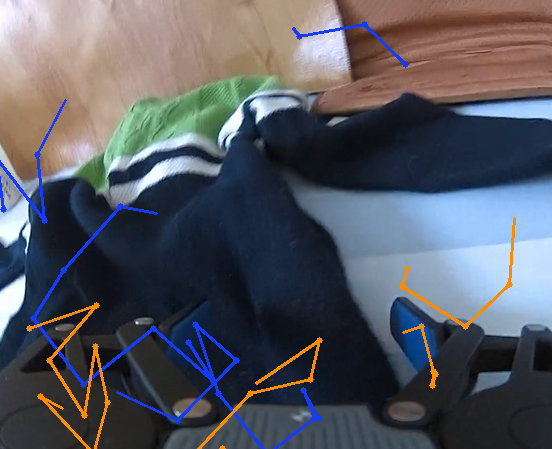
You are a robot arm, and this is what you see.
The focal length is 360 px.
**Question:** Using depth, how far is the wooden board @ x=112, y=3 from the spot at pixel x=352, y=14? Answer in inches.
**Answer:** Roughly 12 inches

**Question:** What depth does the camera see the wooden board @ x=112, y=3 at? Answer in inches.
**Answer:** Roughly 15 inches

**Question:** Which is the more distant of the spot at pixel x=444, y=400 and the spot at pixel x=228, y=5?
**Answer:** The spot at pixel x=228, y=5

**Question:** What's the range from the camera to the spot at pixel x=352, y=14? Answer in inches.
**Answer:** Roughly 13 inches

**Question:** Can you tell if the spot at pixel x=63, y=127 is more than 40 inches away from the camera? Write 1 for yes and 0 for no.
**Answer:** 0

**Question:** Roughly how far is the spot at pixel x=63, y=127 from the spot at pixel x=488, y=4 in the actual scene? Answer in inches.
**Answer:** Roughly 25 inches

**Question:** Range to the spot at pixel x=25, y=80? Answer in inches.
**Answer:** Roughly 18 inches

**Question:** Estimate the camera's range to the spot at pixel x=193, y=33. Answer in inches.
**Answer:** Roughly 15 inches

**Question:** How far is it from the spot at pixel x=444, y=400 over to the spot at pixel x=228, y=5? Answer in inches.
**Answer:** Roughly 17 inches

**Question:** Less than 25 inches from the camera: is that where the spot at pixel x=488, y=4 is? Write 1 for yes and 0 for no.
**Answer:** 1

